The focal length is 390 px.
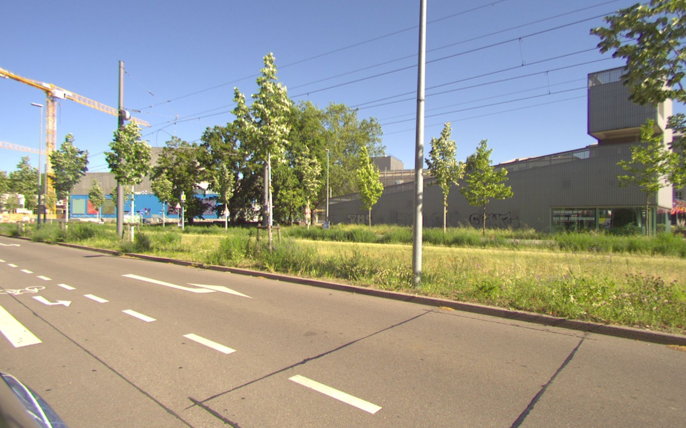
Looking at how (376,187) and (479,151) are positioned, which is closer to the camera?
(479,151)

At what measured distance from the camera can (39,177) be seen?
87.8ft

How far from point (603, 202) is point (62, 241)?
1469 inches

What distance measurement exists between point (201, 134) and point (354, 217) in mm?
28531

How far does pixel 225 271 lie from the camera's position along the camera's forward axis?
1006 cm

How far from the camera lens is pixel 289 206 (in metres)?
51.4

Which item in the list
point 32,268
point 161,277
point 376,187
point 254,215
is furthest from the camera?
point 254,215

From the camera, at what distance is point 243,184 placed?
63.1 metres

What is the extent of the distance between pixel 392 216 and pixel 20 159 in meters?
35.2

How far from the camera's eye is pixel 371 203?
4012cm

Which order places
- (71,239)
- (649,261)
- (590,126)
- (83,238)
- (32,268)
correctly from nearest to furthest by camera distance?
(649,261) < (32,268) < (71,239) < (83,238) < (590,126)

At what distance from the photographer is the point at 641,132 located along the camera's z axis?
26.4m

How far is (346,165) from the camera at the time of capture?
6236cm

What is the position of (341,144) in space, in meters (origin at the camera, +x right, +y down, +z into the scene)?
(-0.27, -10.40, 60.68)

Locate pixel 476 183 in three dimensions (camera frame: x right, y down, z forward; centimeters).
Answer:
(1118, -251, 3271)

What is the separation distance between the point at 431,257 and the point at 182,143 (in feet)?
196

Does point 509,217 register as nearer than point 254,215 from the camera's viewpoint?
Yes

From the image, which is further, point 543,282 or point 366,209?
point 366,209

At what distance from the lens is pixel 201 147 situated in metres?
63.1

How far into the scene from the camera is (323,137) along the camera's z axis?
59.4 meters

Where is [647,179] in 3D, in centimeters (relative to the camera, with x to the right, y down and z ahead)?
(1962, -214, 2499)

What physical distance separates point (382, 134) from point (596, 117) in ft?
120

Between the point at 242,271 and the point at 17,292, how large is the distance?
437cm
